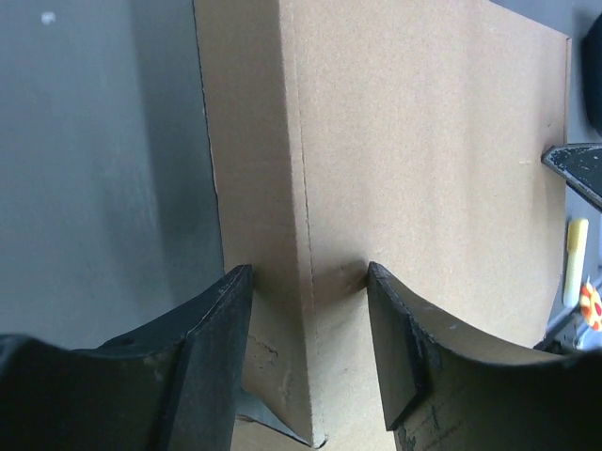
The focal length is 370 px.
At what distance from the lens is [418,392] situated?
7.7cm

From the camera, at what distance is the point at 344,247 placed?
0.14 meters

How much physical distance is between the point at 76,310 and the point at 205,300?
0.07 m

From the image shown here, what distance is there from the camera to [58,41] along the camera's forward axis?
12.5 cm

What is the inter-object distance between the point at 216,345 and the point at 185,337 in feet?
0.07

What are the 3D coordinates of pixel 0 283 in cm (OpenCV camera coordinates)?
(-10.2, 1.9, 12.1)

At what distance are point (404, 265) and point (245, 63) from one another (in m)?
0.10

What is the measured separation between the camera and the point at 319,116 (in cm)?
12.7

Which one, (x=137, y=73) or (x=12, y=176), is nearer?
(x=12, y=176)

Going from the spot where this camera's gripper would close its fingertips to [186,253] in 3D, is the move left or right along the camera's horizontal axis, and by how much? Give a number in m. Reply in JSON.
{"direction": "left", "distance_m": 0.053}

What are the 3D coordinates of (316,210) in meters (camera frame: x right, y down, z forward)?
(0.004, -0.005, 0.130)

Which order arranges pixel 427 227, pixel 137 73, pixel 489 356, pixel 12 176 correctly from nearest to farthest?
pixel 489 356 < pixel 12 176 < pixel 137 73 < pixel 427 227

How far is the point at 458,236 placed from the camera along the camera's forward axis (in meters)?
0.19

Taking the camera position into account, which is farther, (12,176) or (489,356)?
(12,176)

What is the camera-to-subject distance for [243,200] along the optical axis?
144mm

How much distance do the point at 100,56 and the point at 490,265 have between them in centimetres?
21.7

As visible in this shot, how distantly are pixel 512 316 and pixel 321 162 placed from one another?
0.19 meters

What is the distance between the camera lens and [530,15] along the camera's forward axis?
1.161 ft

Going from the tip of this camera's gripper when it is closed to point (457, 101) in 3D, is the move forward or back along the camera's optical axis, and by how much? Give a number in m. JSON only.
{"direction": "forward", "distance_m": 0.028}

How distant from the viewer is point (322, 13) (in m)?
0.12

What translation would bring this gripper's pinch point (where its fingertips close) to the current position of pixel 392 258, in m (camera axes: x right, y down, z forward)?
(0.036, -0.005, 0.008)

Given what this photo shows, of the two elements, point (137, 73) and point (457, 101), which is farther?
point (457, 101)

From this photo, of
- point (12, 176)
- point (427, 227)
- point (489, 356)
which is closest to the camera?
point (489, 356)

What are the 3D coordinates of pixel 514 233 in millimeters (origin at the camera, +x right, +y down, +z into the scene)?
(131, 5, 229)

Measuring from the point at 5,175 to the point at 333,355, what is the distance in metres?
0.13

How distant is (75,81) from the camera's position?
0.13 metres

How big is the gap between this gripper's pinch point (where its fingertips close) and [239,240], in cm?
3.1
